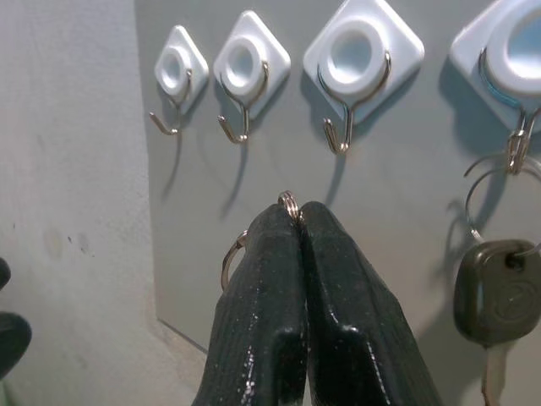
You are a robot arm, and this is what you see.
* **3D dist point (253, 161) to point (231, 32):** 67 mm
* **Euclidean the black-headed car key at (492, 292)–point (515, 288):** 7 mm
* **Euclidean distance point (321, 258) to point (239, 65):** 134 mm
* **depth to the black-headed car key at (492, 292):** 104 mm
